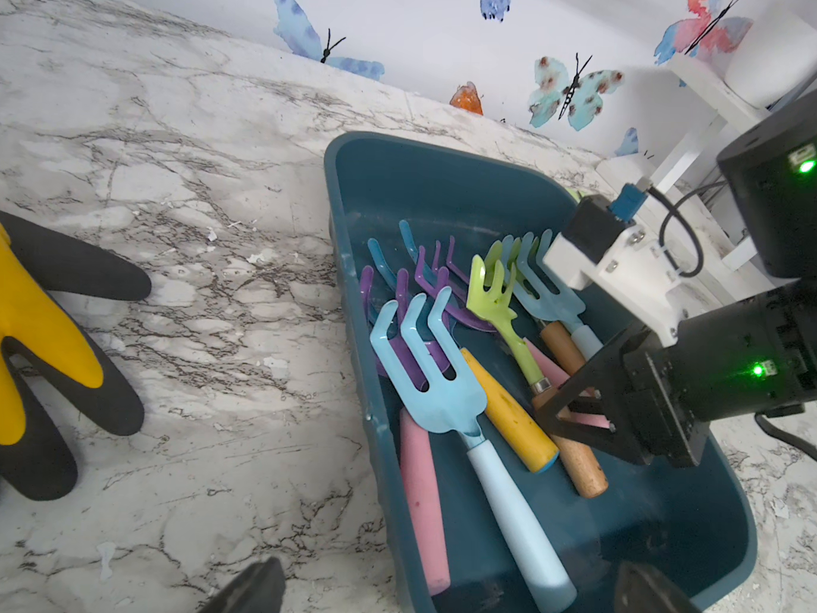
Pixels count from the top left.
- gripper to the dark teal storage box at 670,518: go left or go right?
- Right.
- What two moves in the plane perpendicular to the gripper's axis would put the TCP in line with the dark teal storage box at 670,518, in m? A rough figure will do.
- Right 0.17 m, down 0.16 m.
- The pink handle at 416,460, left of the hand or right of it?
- Left.
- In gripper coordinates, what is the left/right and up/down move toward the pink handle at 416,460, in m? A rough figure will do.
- Left 0.02 m, down 0.08 m.
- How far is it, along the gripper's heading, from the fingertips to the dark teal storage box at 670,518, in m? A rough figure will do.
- 0.16 m.
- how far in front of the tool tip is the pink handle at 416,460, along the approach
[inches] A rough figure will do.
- 5 in.
